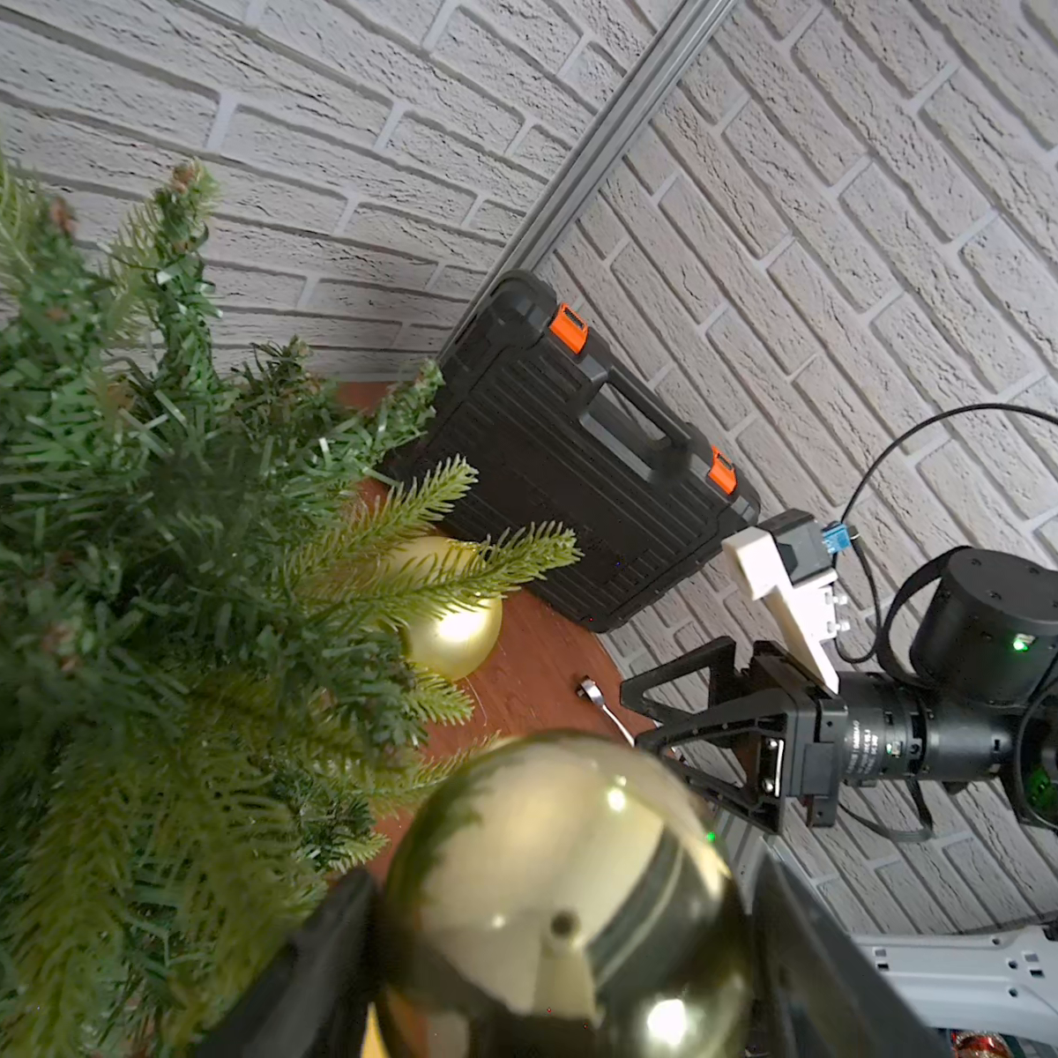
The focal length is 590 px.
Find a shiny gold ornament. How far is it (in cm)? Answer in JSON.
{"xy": [562, 938], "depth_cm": 7.5}
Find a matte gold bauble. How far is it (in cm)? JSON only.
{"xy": [450, 644], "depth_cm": 22.6}
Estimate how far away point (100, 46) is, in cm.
36.8
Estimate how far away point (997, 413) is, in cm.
60.5
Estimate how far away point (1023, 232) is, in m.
0.562
